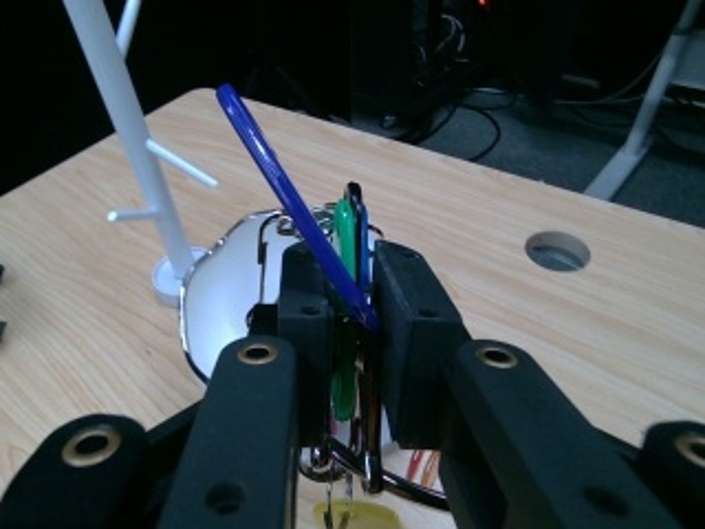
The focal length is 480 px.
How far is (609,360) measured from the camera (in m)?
0.335

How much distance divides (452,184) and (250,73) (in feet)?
3.963

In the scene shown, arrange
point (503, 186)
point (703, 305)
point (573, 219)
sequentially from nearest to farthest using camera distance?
point (703, 305)
point (573, 219)
point (503, 186)

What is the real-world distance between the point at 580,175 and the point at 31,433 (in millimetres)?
1584

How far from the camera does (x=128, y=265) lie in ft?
1.392

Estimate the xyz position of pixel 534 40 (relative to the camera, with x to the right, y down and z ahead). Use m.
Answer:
(0.558, -0.692, 1.528)

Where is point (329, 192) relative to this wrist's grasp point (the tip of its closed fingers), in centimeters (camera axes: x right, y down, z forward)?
(-2.3, -7.9, 37.1)

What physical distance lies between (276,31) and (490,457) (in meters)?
1.557

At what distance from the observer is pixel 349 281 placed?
91 mm

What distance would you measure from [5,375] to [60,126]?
858 mm

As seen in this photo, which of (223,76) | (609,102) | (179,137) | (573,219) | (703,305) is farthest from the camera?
(609,102)

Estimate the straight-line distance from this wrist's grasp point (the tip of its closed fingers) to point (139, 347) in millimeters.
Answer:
301

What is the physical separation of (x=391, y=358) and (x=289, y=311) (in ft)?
0.069

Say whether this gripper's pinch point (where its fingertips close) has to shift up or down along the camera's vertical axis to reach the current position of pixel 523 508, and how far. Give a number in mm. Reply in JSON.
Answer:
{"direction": "down", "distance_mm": 20}

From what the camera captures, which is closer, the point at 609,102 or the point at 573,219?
the point at 573,219

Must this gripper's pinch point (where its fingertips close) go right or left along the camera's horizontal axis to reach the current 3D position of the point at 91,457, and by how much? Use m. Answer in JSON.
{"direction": "left", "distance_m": 0.029}

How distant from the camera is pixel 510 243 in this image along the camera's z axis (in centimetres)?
41.9

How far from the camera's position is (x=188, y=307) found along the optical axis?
0.926 feet

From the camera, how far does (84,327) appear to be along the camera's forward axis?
37.5cm

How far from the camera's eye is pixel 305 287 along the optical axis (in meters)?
0.088

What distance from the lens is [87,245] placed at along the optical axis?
446 mm

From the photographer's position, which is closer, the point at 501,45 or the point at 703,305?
the point at 703,305

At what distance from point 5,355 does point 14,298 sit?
2.63 inches

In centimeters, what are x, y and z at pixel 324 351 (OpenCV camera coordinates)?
(-0.5, 1.4, 7.9)

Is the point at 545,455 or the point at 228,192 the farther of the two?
the point at 228,192

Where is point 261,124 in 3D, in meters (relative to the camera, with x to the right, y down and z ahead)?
(-0.115, -0.175, 0.590)

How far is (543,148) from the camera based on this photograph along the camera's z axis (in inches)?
65.01
